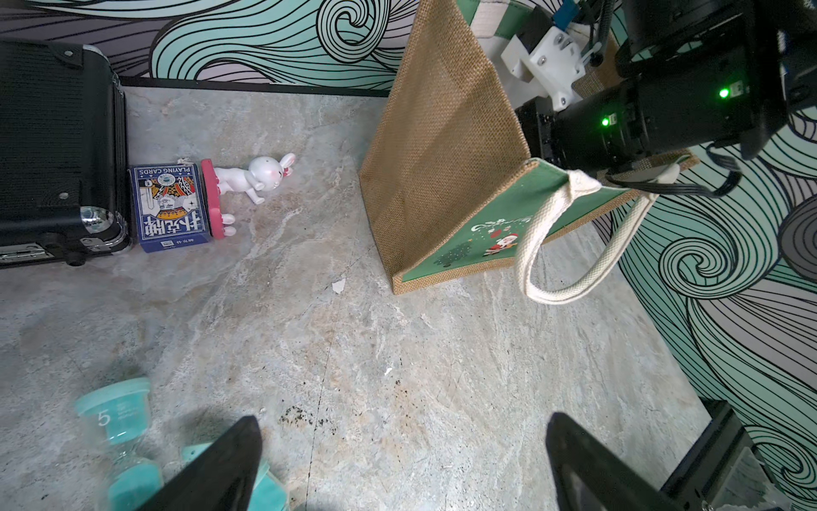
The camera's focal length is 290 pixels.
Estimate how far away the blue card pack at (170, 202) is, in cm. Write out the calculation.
Actual size ≈ 9.1 cm
Edge pixels: (166, 165), (175, 247)
Apparent size = sqrt((175 - 166)^2 + (247 - 165)^2) = 82 px
Depth = focal length * actual size / apparent size = 290 * 9.1 / 82 = 32.2 cm
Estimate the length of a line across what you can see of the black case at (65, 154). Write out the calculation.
Actual size ≈ 20.6 cm
Edge pixels: (65, 44), (65, 261)
Apparent size = 261 - 44 = 217 px
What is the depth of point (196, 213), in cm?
30.7
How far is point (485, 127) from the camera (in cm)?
21.3
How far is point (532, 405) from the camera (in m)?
0.39
